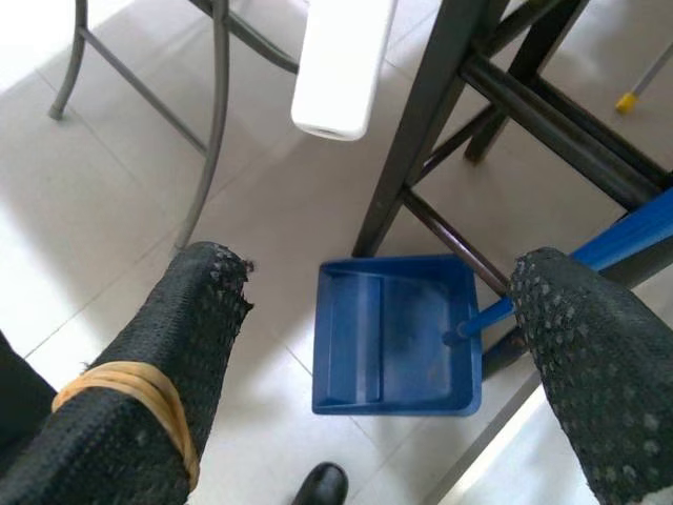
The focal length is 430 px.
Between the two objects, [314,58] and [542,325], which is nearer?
[542,325]

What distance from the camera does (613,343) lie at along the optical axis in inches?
2.60

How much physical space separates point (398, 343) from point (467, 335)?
19.1 centimetres

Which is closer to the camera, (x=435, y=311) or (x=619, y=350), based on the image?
(x=619, y=350)

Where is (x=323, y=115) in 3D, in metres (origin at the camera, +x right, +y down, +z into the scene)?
(-0.006, -0.049, 0.163)

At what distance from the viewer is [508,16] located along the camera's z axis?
38.9 centimetres

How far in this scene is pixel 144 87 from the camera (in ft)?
2.603

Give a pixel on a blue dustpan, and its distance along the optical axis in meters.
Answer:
(394, 336), 0.771 meters

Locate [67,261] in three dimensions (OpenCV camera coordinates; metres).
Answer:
(-0.552, 0.038, 0.858)

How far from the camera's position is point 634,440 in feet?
0.198

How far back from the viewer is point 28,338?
81.0 centimetres

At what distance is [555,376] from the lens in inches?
3.13

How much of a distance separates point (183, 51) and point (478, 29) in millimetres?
891

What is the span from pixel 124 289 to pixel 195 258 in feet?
2.792

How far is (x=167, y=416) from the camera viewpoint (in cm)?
6.1

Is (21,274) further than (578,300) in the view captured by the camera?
Yes

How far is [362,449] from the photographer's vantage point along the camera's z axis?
0.716 meters

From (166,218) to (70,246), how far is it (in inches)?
8.08
